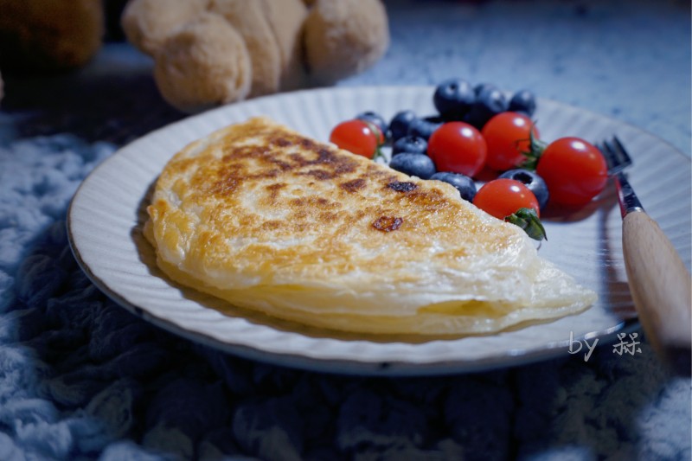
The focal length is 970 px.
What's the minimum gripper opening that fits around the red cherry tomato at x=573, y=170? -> 26 millimetres
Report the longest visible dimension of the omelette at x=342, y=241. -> 155 millimetres
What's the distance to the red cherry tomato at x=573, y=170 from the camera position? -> 393 millimetres
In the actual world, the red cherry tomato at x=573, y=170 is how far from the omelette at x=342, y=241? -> 115 millimetres
